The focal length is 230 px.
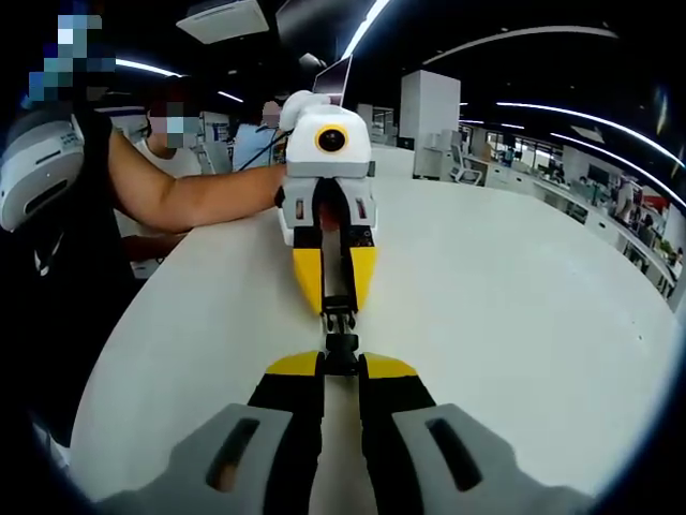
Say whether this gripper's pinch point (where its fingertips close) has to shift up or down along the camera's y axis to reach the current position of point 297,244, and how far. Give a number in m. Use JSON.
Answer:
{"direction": "up", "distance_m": 0.065}

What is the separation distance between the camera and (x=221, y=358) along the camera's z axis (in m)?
0.125

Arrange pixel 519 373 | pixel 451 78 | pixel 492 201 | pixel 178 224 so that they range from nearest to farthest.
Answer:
pixel 519 373
pixel 178 224
pixel 492 201
pixel 451 78

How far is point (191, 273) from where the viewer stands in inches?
8.18

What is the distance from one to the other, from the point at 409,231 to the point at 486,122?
20.140ft

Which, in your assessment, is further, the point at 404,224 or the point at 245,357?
the point at 404,224

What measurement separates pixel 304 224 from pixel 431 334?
12.8 centimetres

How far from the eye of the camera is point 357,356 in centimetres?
13.5

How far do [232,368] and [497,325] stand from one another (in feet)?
0.660

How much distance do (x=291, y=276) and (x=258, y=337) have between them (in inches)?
3.01

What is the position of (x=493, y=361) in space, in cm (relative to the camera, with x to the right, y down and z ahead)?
(10.7, 7.3, 12.0)

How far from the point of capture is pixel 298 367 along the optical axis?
9.2cm

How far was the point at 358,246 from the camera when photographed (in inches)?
6.90

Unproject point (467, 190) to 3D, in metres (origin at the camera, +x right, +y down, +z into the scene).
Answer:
(0.374, -0.195, 0.577)

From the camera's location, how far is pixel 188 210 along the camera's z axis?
28.6 cm

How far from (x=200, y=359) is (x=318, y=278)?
0.104 metres

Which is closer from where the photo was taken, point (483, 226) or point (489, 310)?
point (489, 310)

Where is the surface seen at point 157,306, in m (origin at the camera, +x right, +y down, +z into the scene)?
(-0.175, 0.047, 0.159)

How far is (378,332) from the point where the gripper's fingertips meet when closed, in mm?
29

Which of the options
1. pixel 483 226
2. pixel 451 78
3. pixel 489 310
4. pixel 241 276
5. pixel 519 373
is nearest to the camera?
pixel 519 373

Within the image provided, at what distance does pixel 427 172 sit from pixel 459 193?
13.827 ft

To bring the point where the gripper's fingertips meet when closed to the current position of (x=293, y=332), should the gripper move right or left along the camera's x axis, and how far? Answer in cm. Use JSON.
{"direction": "left", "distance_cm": 4.5}

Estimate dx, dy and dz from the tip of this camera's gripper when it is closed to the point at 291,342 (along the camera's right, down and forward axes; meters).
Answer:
(-0.045, 0.003, 0.016)

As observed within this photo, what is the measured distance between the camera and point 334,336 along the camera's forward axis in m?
0.134

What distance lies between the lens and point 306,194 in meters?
0.191

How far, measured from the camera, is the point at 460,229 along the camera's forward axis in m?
0.317

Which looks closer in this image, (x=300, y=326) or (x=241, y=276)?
(x=300, y=326)
